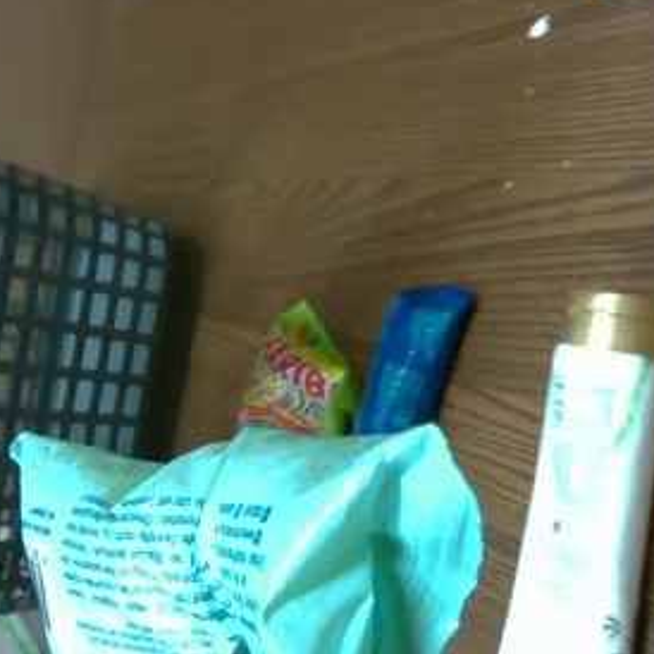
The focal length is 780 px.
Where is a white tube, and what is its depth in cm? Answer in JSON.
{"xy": [564, 652], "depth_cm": 35.4}
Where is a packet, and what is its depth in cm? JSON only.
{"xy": [304, 387], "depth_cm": 51.2}
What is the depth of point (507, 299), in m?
0.432
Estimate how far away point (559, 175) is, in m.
0.414
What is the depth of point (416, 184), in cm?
50.2
